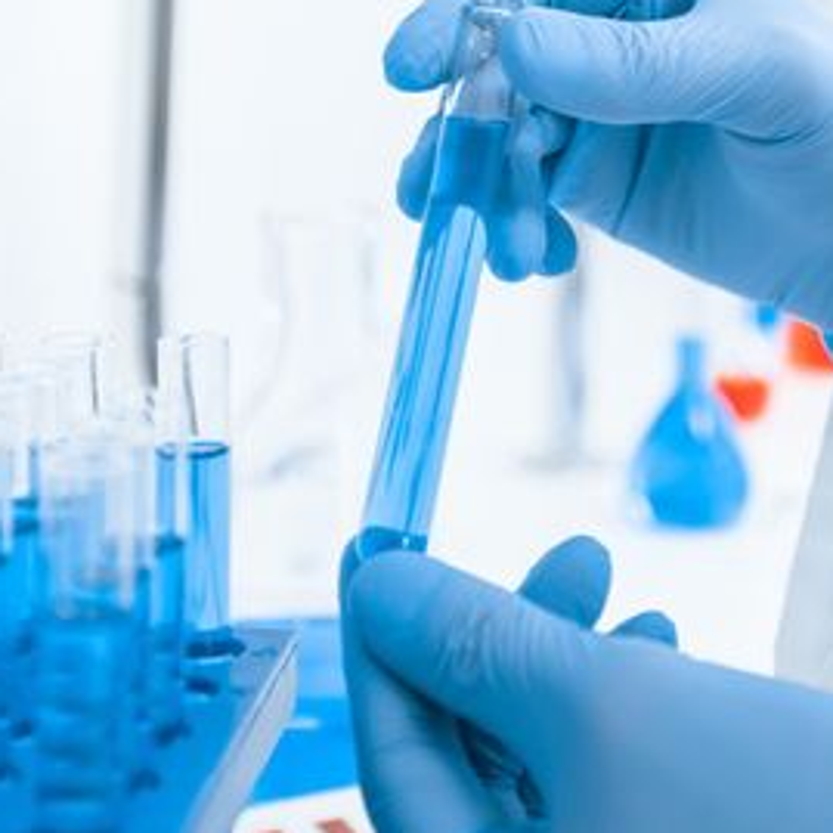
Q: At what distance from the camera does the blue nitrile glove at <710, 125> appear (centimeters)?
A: 68.1 cm
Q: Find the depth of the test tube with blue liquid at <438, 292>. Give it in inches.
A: 22.7 in
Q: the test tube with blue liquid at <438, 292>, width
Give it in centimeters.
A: 1.5 cm
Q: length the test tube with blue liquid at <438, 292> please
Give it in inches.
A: 5.3 in
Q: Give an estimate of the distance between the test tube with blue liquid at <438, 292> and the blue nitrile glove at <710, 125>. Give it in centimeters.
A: 14.1 cm
